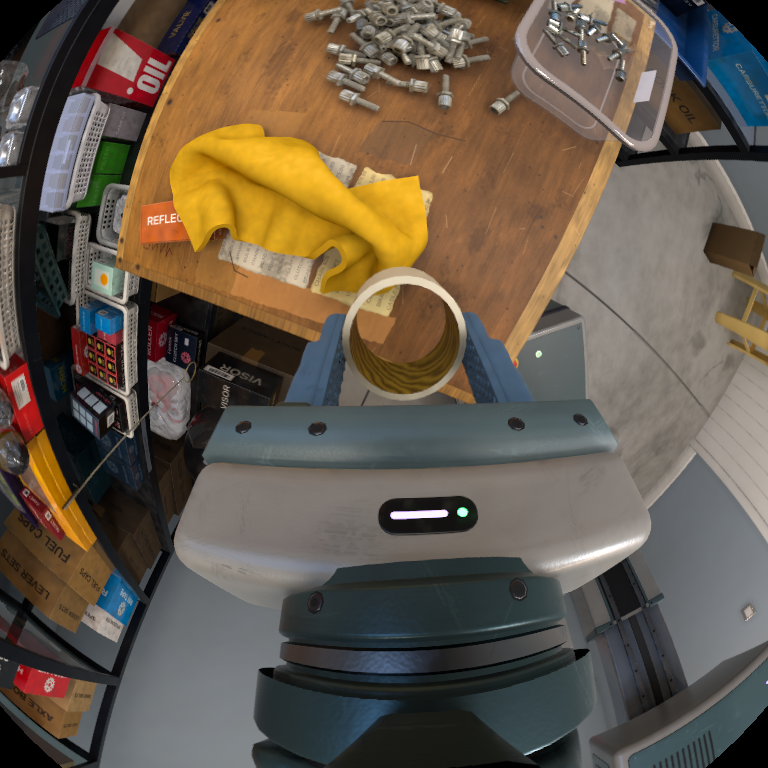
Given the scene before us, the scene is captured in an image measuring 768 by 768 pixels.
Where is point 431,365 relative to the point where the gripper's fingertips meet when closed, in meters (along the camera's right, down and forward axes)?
(0.017, 0.020, 0.008)

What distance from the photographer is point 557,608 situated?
0.118 ft

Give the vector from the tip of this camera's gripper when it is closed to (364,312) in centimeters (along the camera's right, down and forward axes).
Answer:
(-2.8, -3.4, 10.6)

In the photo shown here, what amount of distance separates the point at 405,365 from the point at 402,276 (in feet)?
0.22

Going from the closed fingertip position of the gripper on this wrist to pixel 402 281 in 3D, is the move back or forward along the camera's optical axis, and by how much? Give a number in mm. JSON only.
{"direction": "back", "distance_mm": 34}

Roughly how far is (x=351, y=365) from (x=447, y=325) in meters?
0.06

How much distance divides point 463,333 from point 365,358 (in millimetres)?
57

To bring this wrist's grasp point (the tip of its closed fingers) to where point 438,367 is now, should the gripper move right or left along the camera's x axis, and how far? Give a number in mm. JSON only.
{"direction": "right", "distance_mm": 19}

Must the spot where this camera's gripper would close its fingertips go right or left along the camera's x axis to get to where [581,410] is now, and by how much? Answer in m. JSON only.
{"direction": "right", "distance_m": 0.047}

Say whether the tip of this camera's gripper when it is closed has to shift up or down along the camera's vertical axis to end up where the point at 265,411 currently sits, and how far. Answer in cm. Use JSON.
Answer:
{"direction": "down", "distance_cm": 3.8}

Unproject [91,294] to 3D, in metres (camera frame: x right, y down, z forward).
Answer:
(-0.471, -0.144, 0.307)

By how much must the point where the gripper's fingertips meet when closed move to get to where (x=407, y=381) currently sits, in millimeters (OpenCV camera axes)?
(3, 29, 5)

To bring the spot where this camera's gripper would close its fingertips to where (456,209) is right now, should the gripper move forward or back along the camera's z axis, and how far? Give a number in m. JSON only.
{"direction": "forward", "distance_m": 0.060}

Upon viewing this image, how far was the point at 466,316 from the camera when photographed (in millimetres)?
149

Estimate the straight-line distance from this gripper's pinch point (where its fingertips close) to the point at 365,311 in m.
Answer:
0.11

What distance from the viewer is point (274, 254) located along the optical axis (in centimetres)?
24.0

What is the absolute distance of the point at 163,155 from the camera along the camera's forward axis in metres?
0.18

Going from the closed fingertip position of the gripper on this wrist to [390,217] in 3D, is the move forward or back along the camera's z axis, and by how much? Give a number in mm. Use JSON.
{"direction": "forward", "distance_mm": 60}

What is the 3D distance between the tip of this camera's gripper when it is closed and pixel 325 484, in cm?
11.6

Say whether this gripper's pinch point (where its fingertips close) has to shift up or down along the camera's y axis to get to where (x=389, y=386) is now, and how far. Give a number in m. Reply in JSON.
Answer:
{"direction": "down", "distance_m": 0.031}
